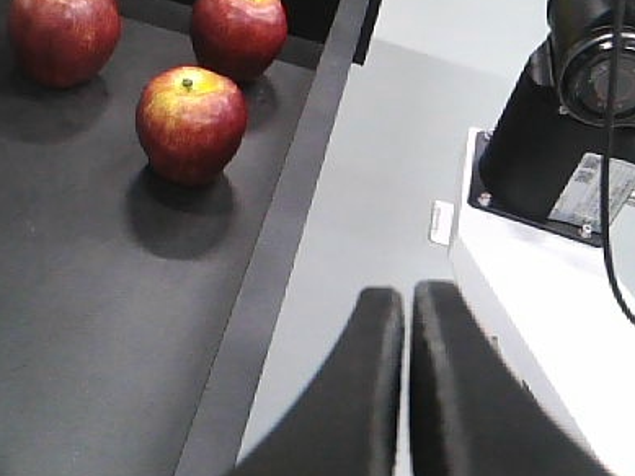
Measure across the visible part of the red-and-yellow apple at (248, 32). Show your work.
True span ≈ 7.5 cm
Opposite edges: (194, 8), (281, 47)
Span in the image = √((281 − 194)² + (47 − 8)²) = 95 px
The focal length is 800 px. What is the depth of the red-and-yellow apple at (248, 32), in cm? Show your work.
Distance = focal length × true span / span in the image = 800 × 7.5 / 95 = 63.2 cm
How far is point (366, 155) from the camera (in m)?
1.773
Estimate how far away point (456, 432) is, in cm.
7.8
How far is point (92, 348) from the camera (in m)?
0.462
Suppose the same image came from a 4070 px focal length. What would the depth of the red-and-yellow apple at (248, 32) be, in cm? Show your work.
Distance = focal length × true span / span in the image = 4070 × 7.5 / 95 = 321.3 cm
